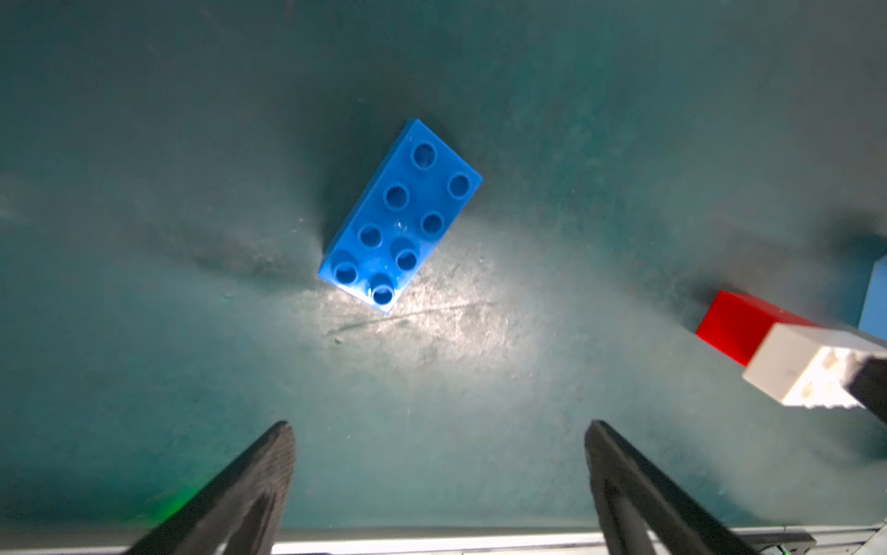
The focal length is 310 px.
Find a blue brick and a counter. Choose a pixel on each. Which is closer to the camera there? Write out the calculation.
Blue brick: at (400, 211), depth ≈ 10.9 cm
Counter: at (455, 346), depth ≈ 16.1 cm
Depths: 10.9 < 16.1
Answer: blue brick
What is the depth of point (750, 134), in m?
0.152
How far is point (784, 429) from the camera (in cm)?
27.6
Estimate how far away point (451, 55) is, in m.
0.112
